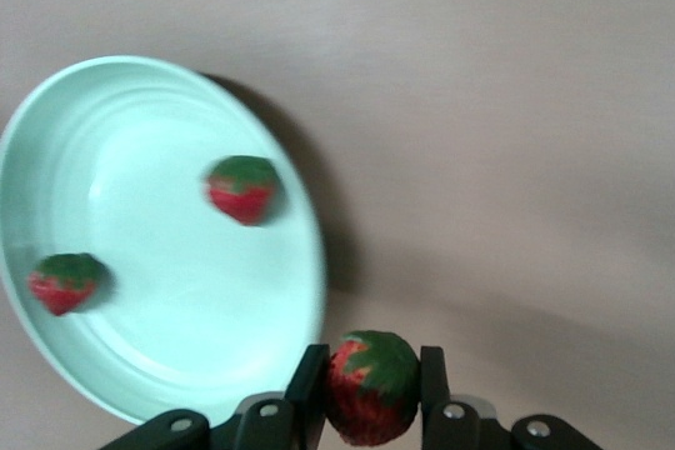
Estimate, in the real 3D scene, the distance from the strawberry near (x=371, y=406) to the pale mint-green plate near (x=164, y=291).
About 191 millimetres.
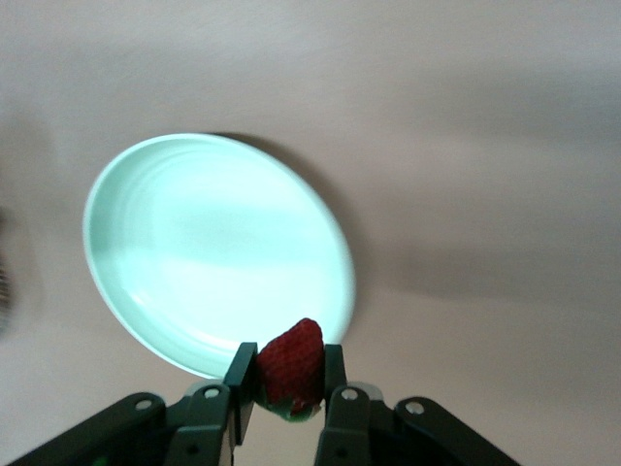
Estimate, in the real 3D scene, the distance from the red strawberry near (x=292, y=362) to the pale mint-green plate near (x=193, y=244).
About 169 millimetres.
